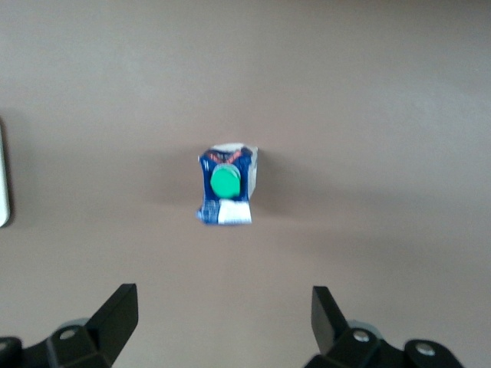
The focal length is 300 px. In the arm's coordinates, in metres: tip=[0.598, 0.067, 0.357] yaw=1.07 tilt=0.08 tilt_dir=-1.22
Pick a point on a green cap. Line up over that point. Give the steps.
Green cap: pixel (225, 176)
Going straight down, the gripper lands at: (244, 213)
Error right in the image ≈ -0.019 m
Error up in the image ≈ 0.041 m
Image right, in the arm's axes = (cos(yaw), sin(yaw)) = (cos(1.07), sin(1.07)) = (0.480, 0.877)
Image up, in the arm's axes = (-sin(yaw), cos(yaw)) = (-0.877, 0.480)
Move = error right × image right + error up × image up = -0.019 × (0.480, 0.877) + 0.041 × (-0.877, 0.480) = (-0.045, 0.003) m
Goal = tip + move = (0.598, 0.067) + (-0.045, 0.003) = (0.553, 0.070) m
Distance to move = √((-0.045)² + 0.003²) = 0.045 m
Lined up already (within 0.02 m)? 0.045 ≥ 0.02, so no
